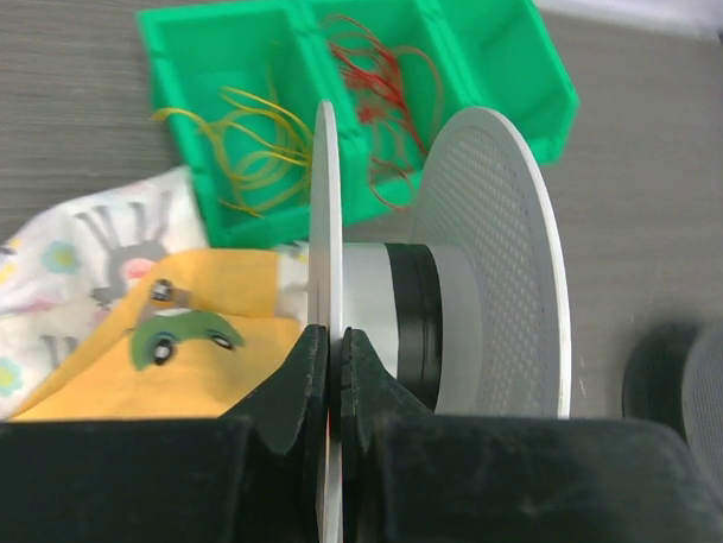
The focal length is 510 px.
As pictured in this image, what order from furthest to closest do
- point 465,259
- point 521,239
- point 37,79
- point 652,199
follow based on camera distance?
point 652,199, point 37,79, point 465,259, point 521,239

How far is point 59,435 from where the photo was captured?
3.3 centimetres

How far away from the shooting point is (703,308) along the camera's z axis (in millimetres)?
603

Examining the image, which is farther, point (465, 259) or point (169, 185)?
point (169, 185)

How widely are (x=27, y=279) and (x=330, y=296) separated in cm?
29.5

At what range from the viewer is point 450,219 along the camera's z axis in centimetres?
21.3

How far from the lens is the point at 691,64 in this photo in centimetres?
69.9

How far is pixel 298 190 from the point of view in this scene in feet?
1.457

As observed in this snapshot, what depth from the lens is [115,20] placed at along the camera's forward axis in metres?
0.428

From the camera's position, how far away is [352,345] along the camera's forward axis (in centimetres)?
12.5

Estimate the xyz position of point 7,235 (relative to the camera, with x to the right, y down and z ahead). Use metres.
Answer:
(-0.258, -0.026, 0.360)

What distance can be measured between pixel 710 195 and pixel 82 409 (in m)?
0.721

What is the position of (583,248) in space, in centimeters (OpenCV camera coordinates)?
(23.7, -2.4, 55.7)

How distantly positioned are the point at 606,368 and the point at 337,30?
421 mm

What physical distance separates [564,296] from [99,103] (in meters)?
0.402

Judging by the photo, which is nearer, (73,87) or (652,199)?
(73,87)

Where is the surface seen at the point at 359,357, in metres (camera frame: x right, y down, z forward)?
(-0.001, 0.019, 0.115)

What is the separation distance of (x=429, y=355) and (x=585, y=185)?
1.540 ft

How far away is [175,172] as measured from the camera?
37.0cm

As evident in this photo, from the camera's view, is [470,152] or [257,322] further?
[257,322]

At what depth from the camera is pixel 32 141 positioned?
0.381 meters

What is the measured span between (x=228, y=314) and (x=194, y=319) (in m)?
0.041

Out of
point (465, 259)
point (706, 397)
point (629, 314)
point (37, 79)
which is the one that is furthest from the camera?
point (629, 314)
